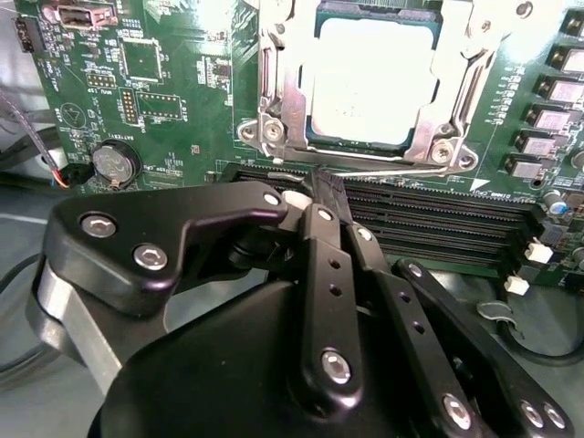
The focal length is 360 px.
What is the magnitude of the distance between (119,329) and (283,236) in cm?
5.8

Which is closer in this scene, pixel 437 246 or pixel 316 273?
pixel 316 273

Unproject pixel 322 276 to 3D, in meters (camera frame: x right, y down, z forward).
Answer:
(0.008, 0.014, 0.088)

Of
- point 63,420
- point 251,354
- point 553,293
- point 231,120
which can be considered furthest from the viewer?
point 553,293

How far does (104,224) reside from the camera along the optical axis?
76 mm

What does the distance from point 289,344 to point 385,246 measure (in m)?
0.12

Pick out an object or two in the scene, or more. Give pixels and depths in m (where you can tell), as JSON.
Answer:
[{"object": "cpu cover", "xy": [276, 91], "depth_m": 0.142}, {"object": "thin wire locking lever", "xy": [401, 172]}, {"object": "coin battery", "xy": [114, 162], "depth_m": 0.174}]

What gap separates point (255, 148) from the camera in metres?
0.16

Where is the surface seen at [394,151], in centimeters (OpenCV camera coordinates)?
(4.3, -2.7, 14.9)

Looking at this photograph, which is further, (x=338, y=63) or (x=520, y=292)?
(x=520, y=292)

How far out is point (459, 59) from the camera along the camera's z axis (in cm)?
12.6

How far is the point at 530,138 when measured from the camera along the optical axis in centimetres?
13.6

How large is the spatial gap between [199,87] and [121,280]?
108mm

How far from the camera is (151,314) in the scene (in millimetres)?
73

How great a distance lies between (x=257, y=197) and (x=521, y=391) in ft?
0.27

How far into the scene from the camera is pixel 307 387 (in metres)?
0.06

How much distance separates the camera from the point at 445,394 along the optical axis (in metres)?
0.07

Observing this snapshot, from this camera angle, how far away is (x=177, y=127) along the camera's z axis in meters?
0.16
